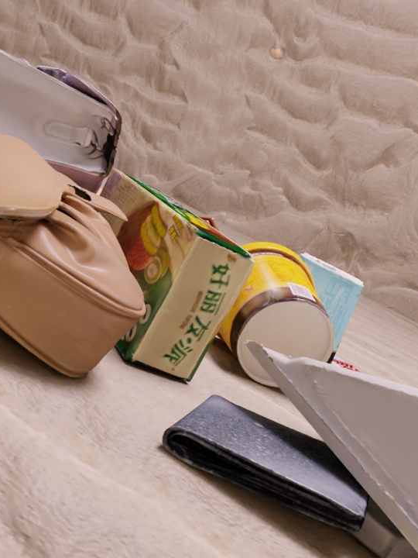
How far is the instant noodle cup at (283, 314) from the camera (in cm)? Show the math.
Endpoints: (275, 243), (275, 387)
Actual size ≈ 14.1 cm
Apparent size = 387 − 243 = 144 px
Focal length ≈ 710 px
Depth = focal length × actual size / apparent size = 710 × 14.1 / 144 = 69.5 cm
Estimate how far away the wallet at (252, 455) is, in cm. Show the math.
Endpoints: (169, 427), (366, 514)
Actual size ≈ 13.2 cm
Apparent size = √((366 − 169)² + (514 − 427)²) = 215 px
Depth = focal length × actual size / apparent size = 710 × 13.2 / 215 = 43.6 cm
